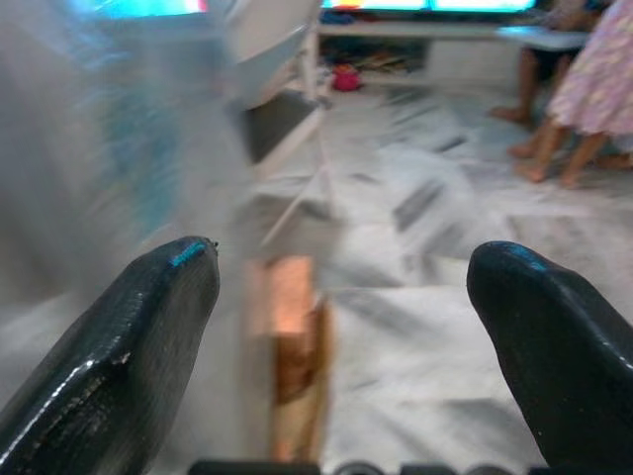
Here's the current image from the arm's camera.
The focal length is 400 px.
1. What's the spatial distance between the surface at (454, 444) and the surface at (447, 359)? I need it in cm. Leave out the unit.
18.2
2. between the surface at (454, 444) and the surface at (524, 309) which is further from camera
surface at (454, 444)
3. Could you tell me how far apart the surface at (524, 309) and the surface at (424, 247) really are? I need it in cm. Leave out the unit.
115.0
